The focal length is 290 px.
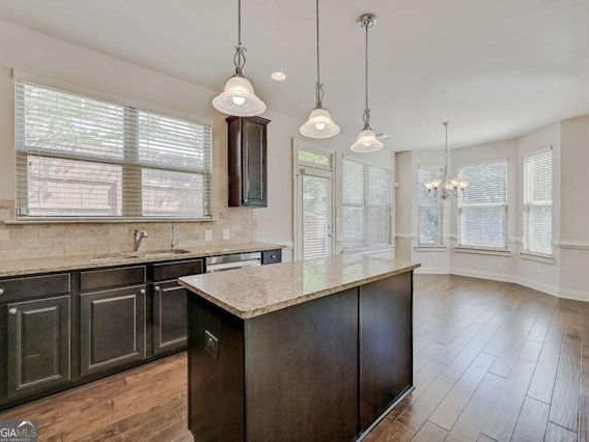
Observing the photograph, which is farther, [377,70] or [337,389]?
[377,70]

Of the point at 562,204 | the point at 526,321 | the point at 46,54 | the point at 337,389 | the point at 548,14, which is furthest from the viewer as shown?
the point at 562,204

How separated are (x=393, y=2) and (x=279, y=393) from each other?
265 centimetres

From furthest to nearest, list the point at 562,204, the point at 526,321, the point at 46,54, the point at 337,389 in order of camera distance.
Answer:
the point at 562,204 > the point at 526,321 > the point at 46,54 > the point at 337,389

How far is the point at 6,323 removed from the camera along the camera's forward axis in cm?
204

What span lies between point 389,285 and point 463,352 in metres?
1.54

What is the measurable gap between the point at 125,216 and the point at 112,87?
1282 mm

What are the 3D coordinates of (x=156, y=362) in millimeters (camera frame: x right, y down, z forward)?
(-1263, 1298, 2700)

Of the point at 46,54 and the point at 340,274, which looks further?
the point at 46,54

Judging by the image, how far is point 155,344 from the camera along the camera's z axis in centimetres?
266

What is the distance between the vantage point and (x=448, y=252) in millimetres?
6557

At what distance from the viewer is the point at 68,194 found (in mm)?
2710

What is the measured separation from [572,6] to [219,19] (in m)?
2.70

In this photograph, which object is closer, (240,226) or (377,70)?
(377,70)

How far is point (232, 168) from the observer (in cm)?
368

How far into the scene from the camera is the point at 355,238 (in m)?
5.74

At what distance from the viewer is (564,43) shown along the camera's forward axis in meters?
2.53

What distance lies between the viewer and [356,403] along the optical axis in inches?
67.4

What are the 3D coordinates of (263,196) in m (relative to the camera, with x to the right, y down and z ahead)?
(-0.39, -0.32, 3.80)

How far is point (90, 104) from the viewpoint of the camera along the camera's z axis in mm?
2815

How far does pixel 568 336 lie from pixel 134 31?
5.30m

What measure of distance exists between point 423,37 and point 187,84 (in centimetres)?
256

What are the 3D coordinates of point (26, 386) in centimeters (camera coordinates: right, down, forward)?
(-188, 116, 211)
